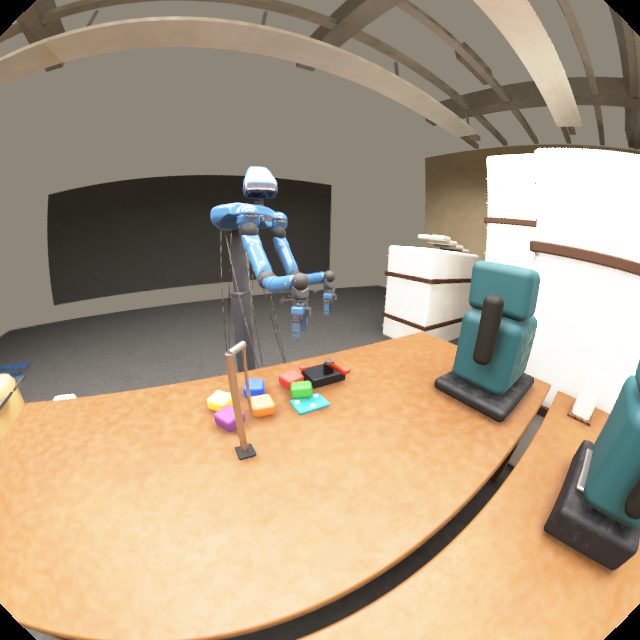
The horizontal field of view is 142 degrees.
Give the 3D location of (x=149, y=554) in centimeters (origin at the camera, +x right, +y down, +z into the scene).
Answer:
(-40.2, 55.3, 32.6)

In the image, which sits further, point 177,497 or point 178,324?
point 178,324

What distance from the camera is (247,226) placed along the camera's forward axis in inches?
54.03

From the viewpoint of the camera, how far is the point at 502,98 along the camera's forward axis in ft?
6.469

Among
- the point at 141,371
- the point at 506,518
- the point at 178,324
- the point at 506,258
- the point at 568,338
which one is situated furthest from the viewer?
the point at 178,324

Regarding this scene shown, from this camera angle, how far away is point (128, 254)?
7.246 metres

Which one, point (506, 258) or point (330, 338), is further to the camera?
point (330, 338)

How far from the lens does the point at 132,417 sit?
31.79 inches

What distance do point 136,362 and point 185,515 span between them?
124.28 inches

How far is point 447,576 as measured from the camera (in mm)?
345

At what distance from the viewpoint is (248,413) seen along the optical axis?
3.099 ft

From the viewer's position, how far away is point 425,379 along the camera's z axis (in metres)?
1.219

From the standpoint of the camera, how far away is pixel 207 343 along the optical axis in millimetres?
3598

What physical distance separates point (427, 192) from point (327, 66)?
5.579m

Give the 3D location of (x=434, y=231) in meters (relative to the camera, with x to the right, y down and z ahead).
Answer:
(3.137, -2.425, 6.301)

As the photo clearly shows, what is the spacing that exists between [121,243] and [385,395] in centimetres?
992.5

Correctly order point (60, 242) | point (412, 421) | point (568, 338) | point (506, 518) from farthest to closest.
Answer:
point (60, 242) > point (568, 338) > point (412, 421) > point (506, 518)

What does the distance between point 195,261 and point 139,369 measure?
7015 mm

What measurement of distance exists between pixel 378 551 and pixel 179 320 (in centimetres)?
518.8

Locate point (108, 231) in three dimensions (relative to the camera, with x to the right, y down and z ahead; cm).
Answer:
(-751.4, -314.4, 659.9)

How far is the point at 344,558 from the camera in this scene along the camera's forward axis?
40.4 cm

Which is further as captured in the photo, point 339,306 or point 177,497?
point 339,306

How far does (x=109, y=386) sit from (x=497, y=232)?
15.341 ft
